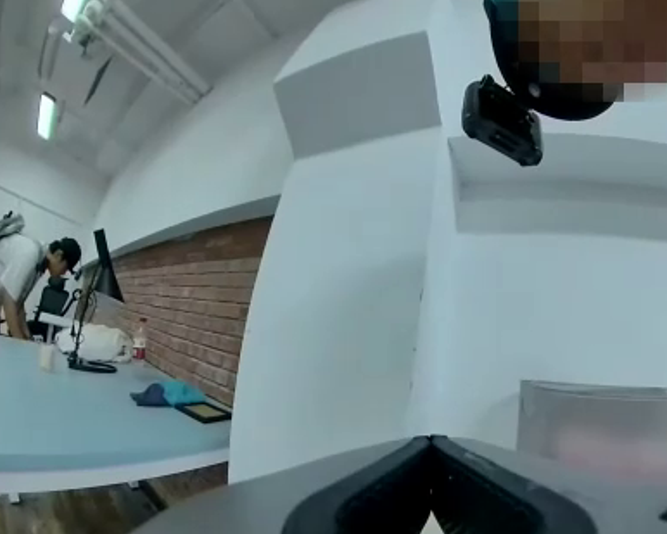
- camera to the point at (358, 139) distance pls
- 595 mm from the camera.
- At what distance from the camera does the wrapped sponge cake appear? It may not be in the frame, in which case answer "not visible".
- not visible
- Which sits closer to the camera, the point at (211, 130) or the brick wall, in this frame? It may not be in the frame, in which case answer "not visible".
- Pretty sure it's the brick wall.
